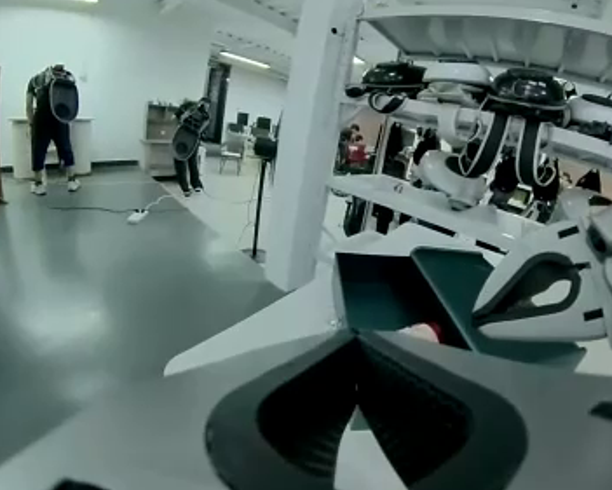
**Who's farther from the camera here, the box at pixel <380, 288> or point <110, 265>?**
point <110, 265>

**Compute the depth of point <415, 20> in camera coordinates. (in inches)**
32.5

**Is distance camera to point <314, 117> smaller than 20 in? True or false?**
False.

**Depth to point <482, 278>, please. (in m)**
0.351

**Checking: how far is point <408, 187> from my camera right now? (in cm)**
121.8

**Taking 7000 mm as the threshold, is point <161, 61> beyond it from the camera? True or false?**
False.

